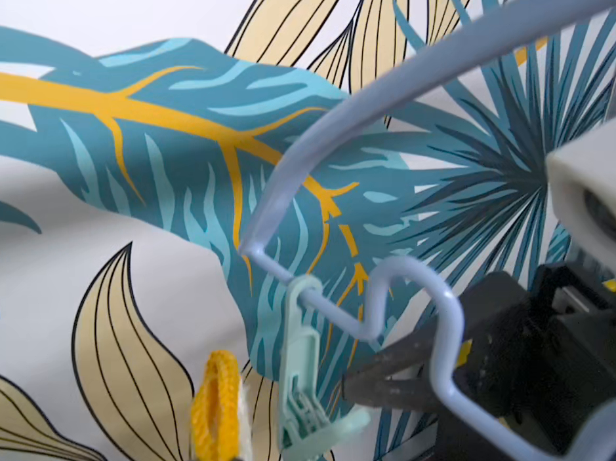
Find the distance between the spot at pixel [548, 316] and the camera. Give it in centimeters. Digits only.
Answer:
20.9
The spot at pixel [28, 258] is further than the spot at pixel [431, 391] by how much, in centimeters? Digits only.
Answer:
3.8
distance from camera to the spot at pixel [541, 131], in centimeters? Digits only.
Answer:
57.1
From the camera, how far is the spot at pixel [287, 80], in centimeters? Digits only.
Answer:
33.2
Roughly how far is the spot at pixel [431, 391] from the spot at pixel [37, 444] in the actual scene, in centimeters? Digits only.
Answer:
27.0
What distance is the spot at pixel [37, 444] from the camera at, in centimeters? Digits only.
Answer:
28.5
